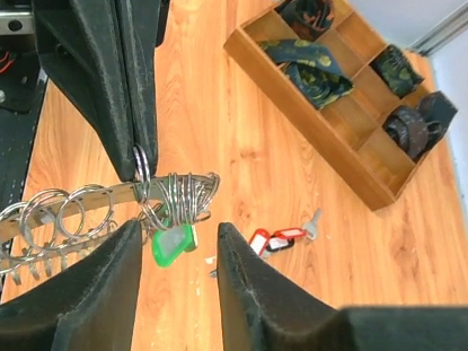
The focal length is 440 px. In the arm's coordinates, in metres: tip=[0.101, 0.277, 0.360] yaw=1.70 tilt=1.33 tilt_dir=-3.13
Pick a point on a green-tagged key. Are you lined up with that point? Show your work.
Green-tagged key: pixel (169, 243)
Spot straight below the gripper: (47, 329)
Offset right in the picture ~ 0.009 m
Offset up in the picture ~ 0.006 m
Picture right, in the arm's axes = (cos(yaw), sin(yaw)) = (cos(1.70), sin(1.70)) = (-0.129, 0.992)
Picture up, in the arm's axes = (-sin(yaw), cos(yaw)) = (-0.992, -0.129)
Move = offset right * picture right + offset up * picture up = 0.009 * (-0.129, 0.992) + 0.006 * (-0.992, -0.129) = (-0.007, 0.008) m
Goal = tip + move = (0.101, 0.277) + (-0.007, 0.008) = (0.094, 0.285) m
Distance to move = sqrt((-0.007)**2 + 0.008**2) = 0.011 m
Lined up (within 0.02 m)? 0.011 < 0.02, so yes
